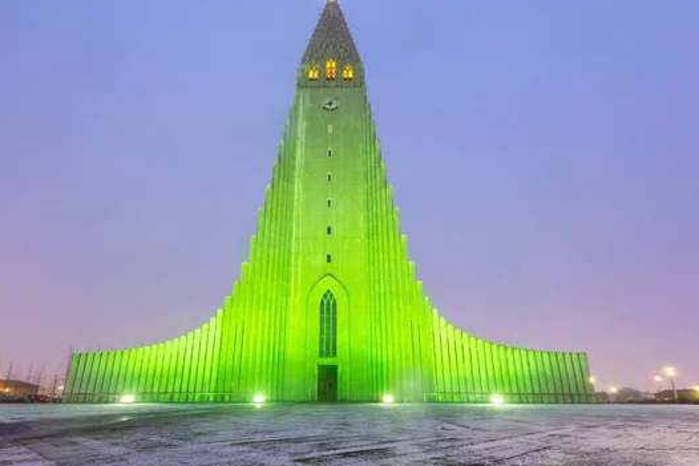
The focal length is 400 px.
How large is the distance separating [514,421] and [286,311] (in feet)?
71.2

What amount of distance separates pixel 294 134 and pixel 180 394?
2302 centimetres

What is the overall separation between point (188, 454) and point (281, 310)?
25.2 metres

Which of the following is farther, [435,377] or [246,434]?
[435,377]

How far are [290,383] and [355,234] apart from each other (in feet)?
39.8

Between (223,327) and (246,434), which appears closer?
(246,434)

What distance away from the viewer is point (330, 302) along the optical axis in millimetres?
31132

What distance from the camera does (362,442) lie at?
20.9 feet

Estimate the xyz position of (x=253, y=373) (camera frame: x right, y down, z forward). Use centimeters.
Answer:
(-690, 1003, 2857)

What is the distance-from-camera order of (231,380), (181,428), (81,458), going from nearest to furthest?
(81,458), (181,428), (231,380)

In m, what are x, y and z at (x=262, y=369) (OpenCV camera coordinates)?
(-6.24, 9.75, 28.62)

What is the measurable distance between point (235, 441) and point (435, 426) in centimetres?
470

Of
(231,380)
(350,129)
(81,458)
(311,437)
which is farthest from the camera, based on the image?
(350,129)

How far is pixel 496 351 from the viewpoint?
30953 mm

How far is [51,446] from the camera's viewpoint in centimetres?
602

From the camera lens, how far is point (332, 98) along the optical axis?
37651 millimetres

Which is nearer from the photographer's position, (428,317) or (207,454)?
(207,454)

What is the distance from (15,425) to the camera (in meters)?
9.43

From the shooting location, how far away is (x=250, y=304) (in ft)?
98.1

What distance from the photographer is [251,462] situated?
15.4 feet

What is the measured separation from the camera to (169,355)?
30.1 m

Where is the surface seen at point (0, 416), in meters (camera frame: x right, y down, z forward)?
(-11.42, 6.00, 12.77)

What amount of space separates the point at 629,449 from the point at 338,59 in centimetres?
3969
